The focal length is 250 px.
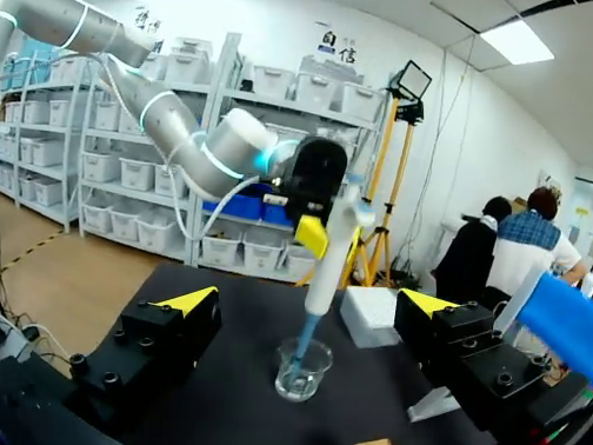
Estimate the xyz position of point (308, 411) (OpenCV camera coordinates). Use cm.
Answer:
(1.3, 26.4, 27.2)

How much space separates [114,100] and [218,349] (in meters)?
2.550

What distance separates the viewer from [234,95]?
1471 mm

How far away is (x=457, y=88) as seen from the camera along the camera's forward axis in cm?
201.2

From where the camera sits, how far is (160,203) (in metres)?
1.677

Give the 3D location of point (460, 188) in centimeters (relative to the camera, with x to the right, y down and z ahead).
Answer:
(187.4, -35.7, 238.0)

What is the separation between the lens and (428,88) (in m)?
2.006

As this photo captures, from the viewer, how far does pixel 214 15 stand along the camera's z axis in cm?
164.3

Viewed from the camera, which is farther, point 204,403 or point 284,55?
point 284,55

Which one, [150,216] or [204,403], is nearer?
[204,403]

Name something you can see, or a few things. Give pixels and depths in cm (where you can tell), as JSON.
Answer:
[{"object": "beaker", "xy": [301, 372]}, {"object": "pipette", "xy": [327, 266], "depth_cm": 23.0}]

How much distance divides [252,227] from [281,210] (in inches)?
17.96

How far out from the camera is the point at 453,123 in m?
2.141

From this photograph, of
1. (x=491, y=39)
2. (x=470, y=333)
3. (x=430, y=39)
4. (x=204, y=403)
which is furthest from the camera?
(x=430, y=39)

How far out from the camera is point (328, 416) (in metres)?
0.267

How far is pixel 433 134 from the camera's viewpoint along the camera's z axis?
2.155m

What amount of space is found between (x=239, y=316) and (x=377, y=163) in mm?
1480

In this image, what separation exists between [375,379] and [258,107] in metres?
2.011
